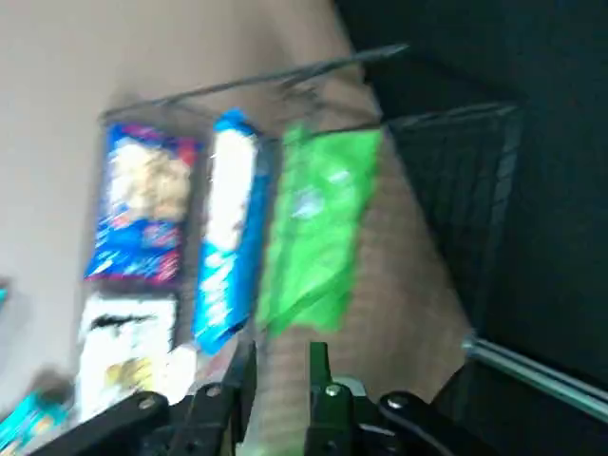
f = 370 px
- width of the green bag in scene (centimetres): 4.6
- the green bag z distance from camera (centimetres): 19.7
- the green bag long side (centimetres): 10.5
